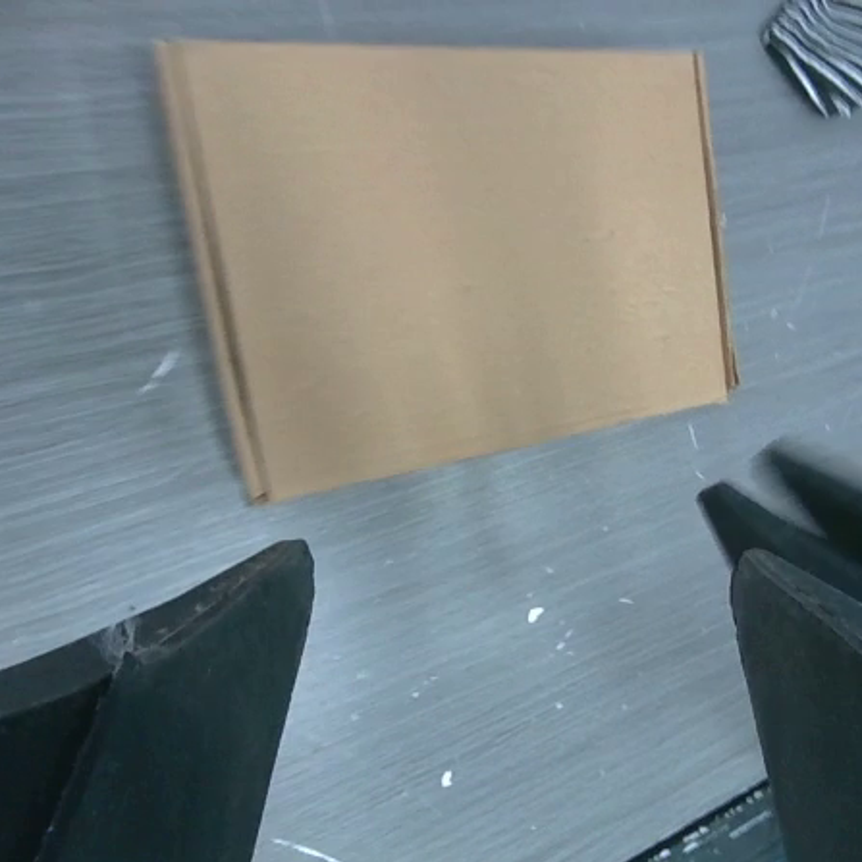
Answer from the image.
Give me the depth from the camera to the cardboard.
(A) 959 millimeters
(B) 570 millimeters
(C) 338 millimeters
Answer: C
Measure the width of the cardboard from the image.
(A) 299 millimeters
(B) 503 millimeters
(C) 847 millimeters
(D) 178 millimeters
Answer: D
